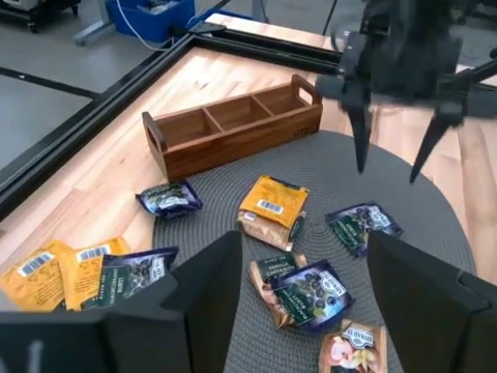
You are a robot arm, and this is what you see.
### Trimming the picture from its left side, which would disappear sooner: the yellow packet at pixel 30,283 or the dark tea packet at pixel 168,200?
The yellow packet.

### If the dark tea packet at pixel 168,200 started tipping sideways toward the yellow packet at pixel 30,283, which side of the dark tea packet at pixel 168,200, right or left as the camera sees it, would need a brace?
Left.

### In a Cartesian frame with y pointing up over the image, would subtracting the y of the yellow packet at pixel 30,283 from the y of the dark tea packet at pixel 168,200 give a positive or negative number?
Positive.

